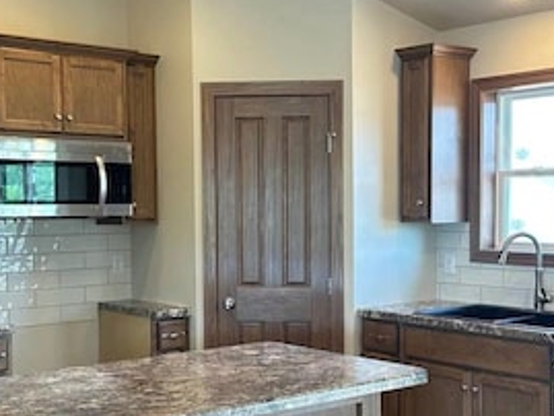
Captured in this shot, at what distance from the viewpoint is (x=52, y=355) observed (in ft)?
16.4

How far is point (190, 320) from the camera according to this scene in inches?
188

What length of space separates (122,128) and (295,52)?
39.2 inches

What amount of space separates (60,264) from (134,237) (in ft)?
1.50

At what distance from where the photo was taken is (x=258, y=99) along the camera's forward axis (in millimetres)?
4798

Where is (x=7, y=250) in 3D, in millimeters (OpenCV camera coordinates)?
(-1420, 226, 4866)

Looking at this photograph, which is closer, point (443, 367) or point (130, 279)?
point (443, 367)

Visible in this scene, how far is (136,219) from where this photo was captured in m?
5.02

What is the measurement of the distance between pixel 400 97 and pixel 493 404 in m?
1.76

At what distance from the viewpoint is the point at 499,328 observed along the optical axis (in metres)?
4.11

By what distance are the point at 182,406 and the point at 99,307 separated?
2.77m

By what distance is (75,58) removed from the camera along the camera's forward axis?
473 cm

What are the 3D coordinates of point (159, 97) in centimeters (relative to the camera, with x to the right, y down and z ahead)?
(-63, -59, 501)

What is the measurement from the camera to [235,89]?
4776 millimetres

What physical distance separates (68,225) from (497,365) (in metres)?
2.43

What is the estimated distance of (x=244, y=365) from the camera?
10.2 feet

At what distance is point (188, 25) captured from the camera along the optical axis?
4766 mm

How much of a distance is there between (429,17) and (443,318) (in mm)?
1717

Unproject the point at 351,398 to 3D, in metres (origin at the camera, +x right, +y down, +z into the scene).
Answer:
(0.24, 0.61, 2.92)
